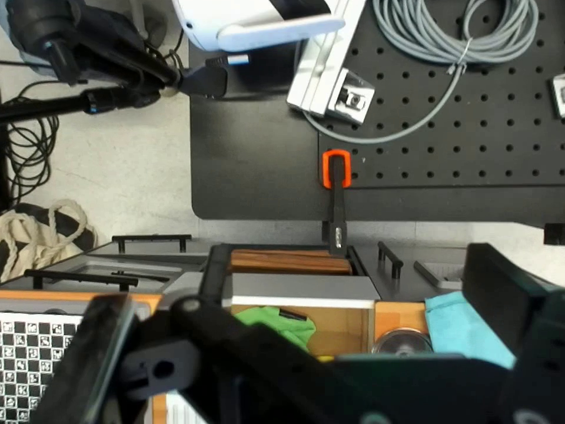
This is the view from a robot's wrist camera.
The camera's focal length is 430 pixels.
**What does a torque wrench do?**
It tightens a fastener to a chosen torque.

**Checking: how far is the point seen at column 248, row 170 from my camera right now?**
488 millimeters

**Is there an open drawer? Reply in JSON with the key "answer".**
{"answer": "yes"}

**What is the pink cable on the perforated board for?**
The cable is grey, not pink; its use isn't clear.

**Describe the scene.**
The camera looks down on a dark work surface with rows of holes, with a coiled grey cable and some metal hardware on it. Below it is a row of drawers and counters, including an open drawer with a green cloth inside. A checkered marker board and a coil of rope are at the left.

